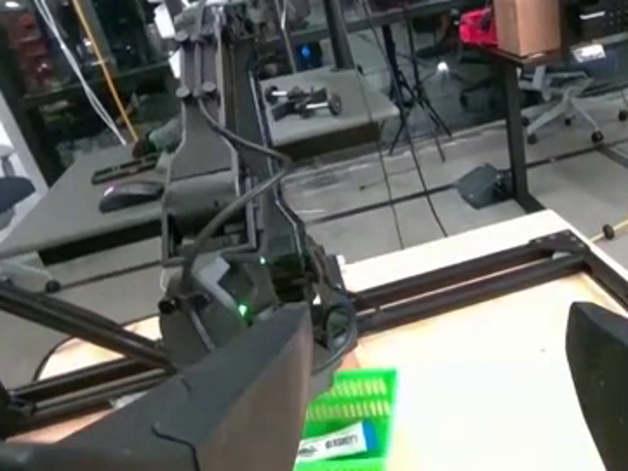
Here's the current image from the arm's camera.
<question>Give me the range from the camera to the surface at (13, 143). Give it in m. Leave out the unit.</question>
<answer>3.54</answer>
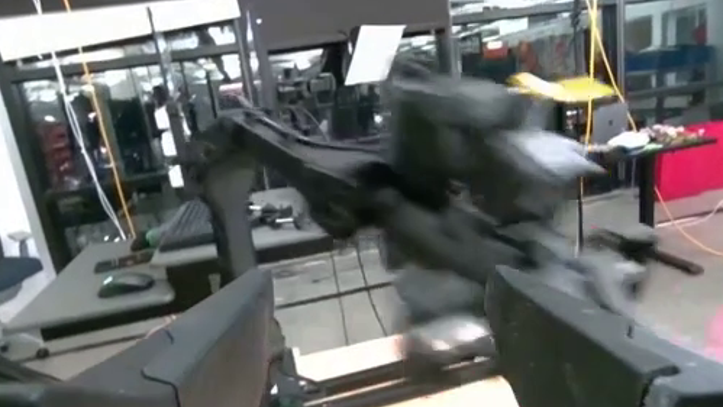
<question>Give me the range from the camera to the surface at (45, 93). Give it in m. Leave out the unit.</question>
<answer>3.33</answer>
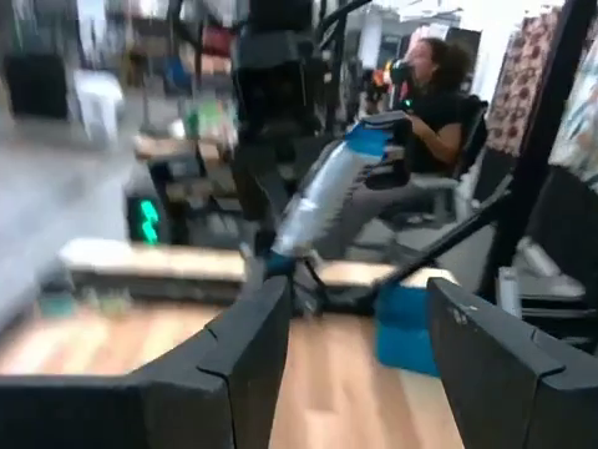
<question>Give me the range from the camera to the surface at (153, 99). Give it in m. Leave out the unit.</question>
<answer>5.46</answer>
